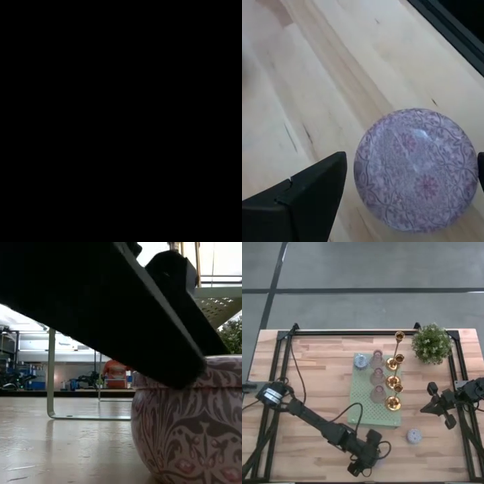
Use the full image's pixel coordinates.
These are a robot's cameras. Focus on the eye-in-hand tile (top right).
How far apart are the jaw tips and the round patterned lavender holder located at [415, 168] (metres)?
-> 0.009 m
